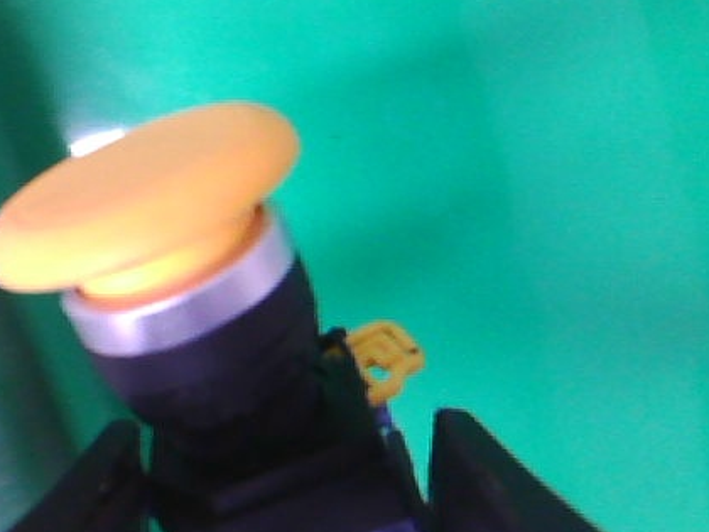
Question: From the camera's viewpoint, is pixel x=29, y=151 closer in than pixel x=245, y=512?
[A] No
[B] Yes
Answer: [A] No

Question: Estimate depth: pixel x=16, y=98.
[A] 204 mm
[B] 300 mm
[C] 138 mm
Answer: [A] 204 mm

Question: Is the distance from the camera to pixel x=319, y=499 smaller than the distance from the camera to pixel x=16, y=379?
[A] Yes
[B] No
Answer: [A] Yes

